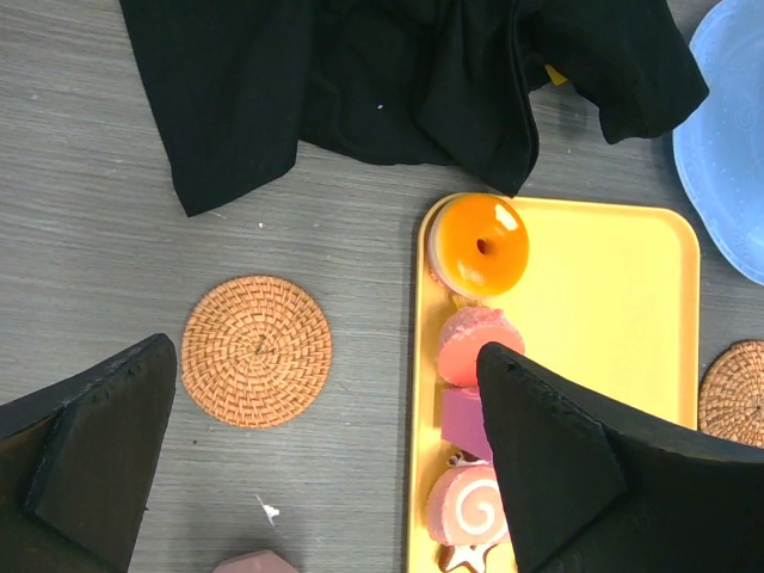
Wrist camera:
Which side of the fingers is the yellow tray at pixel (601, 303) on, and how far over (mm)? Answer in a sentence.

The off-center distance of the yellow tray at pixel (601, 303) from the gripper centerline is 202 mm right.

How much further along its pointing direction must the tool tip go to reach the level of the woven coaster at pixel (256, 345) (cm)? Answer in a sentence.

The forward offset of the woven coaster at pixel (256, 345) from the gripper's fingertips along the tool axis is 10.4 cm.

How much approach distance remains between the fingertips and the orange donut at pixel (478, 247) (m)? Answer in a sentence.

Counting only the direction the gripper points, the orange donut at pixel (478, 247) is ahead of the jaw tips by 0.158 m.

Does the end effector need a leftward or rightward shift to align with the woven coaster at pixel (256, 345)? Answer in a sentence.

Measured against the claw, the woven coaster at pixel (256, 345) lies left.

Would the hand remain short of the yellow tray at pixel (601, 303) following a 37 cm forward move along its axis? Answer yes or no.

No

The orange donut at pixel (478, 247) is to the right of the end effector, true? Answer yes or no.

Yes

